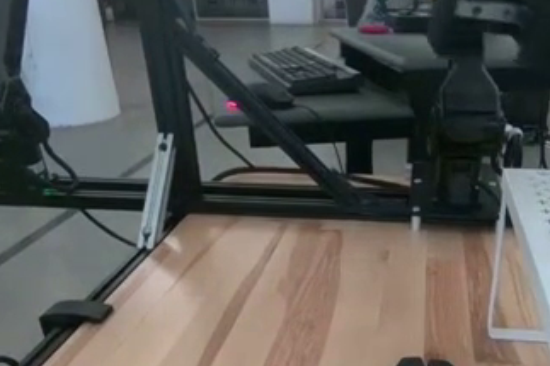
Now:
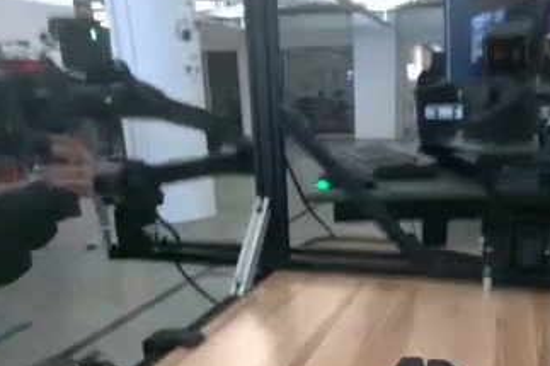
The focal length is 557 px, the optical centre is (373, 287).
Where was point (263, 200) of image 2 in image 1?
[166, 136]
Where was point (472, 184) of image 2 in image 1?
[398, 101]
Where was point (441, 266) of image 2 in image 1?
[367, 204]
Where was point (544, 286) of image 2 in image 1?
[475, 225]
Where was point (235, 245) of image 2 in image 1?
[140, 186]
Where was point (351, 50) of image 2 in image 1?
out of view
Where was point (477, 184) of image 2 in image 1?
[403, 101]
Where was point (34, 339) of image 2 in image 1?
out of view
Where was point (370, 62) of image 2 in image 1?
out of view
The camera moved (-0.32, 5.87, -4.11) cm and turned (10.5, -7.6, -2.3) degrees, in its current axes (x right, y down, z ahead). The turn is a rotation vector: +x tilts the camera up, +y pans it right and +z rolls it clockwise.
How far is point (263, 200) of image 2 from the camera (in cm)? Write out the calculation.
In image 1: (166, 136)
Lens distortion: small
With the camera's turn undone = (166, 136) rotated by (-10.5, 7.6, 2.3) degrees = (256, 239)
Disparity in y = 239 - 200 = 39 px
Pixels from centre = 239 - 287 = -48 px
Depth = (focal length * move down - pixels from centre * move ahead) / disparity = (557 * 5.87 - (-48) * (-4.11)) / 39 = (3269.59 - 197.28) / 39 = 3072.31 / 39 = 78.8 cm
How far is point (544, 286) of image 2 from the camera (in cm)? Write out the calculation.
In image 1: (475, 225)
Lens distortion: small
With the camera's turn undone = (475, 225) rotated by (-10.5, 7.6, 2.3) degrees = (554, 333)
Disparity in y = 333 - 286 = 47 px
Pixels from centre = 333 - 287 = 46 px
Depth = (focal length * move down - pixels from centre * move ahead) / disparity = (557 * 5.87 - 46 * (-4.11)) / 47 = (3269.59 - (-189.06)) / 47 = 3458.65 / 47 = 73.6 cm
